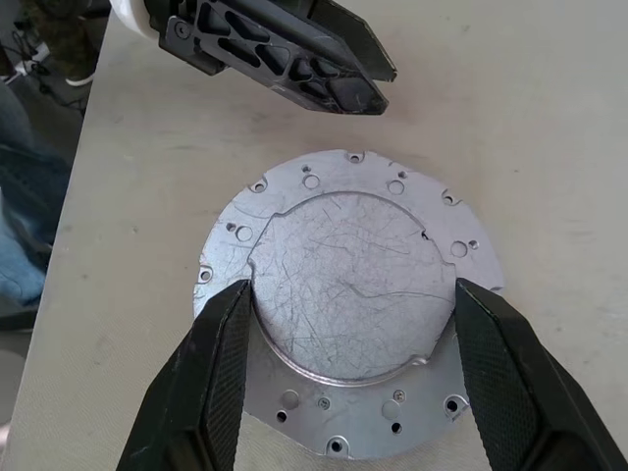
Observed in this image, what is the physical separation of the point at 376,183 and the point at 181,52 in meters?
0.092

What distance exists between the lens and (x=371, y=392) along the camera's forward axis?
97 millimetres

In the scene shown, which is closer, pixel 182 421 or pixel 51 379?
pixel 182 421

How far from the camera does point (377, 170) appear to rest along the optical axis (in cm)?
11.9

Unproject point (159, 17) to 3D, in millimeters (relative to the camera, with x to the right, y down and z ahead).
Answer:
(-54, -79, 138)

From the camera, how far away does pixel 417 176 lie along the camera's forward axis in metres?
0.120

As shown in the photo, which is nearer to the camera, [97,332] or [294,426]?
[294,426]

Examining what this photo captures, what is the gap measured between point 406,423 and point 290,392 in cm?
3.0

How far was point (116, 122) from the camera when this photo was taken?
0.240 meters

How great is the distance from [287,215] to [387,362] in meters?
0.048

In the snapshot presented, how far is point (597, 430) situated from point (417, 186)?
0.074 m

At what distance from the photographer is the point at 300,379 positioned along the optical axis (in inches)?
3.89

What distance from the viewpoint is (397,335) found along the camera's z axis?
0.099 metres

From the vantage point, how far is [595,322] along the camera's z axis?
0.491ft

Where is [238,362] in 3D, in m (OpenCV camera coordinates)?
(-0.016, 0.028, 0.086)

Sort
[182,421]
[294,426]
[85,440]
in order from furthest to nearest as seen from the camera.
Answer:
[85,440]
[294,426]
[182,421]

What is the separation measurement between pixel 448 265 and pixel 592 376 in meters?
0.084

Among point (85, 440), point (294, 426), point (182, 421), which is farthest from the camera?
point (85, 440)

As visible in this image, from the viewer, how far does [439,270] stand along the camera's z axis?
0.347ft

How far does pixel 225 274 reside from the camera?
106mm

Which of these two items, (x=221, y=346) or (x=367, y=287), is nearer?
(x=221, y=346)

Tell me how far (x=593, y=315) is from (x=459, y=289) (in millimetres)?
93

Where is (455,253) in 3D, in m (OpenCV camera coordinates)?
(0.041, 0.005, 0.109)
